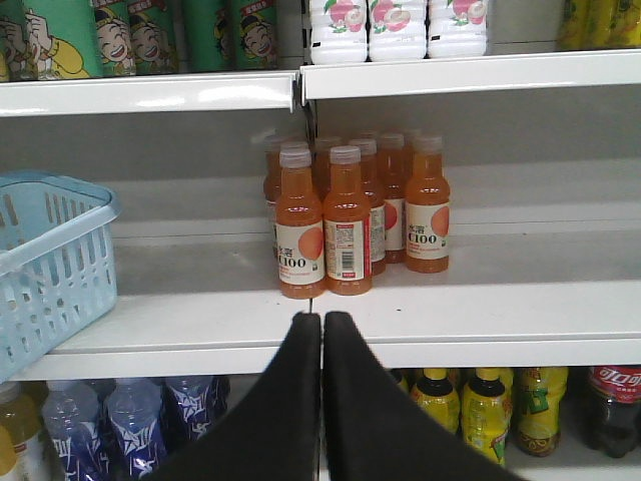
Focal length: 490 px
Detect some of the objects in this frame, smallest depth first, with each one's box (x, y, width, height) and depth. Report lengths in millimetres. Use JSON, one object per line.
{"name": "green canister", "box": [22, 0, 80, 80], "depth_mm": 493}
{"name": "light blue plastic basket", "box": [0, 171, 120, 211], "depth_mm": 553}
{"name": "green canister", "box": [92, 0, 43, 77], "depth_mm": 562}
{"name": "orange juice bottle", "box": [276, 148, 50, 151], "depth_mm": 633}
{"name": "orange juice bottle", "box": [324, 145, 48, 151], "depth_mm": 633}
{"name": "yellow bottle", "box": [461, 368, 51, 98], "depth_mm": 653}
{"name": "yellow bottle", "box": [411, 368, 50, 66], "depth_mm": 662}
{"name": "green canister", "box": [127, 0, 51, 75], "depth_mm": 668}
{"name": "blue bottle", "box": [42, 381, 67, 100], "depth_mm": 675}
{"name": "blue bottle", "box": [107, 378, 60, 102], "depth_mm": 676}
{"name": "orange juice bottle", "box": [312, 136, 30, 65], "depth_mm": 679}
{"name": "orange juice bottle", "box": [349, 138, 37, 138], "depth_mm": 689}
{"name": "orange juice bottle", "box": [406, 136, 44, 137], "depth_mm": 692}
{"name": "yellow bottle", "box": [0, 382, 51, 99], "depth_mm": 695}
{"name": "green canister", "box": [230, 0, 47, 69], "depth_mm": 700}
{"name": "green canister", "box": [182, 0, 49, 72], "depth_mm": 726}
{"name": "yellow bottle", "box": [517, 367, 51, 90], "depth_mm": 729}
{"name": "dark cola bottle", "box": [582, 366, 59, 92], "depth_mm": 730}
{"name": "orange juice bottle", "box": [378, 133, 28, 131], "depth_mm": 743}

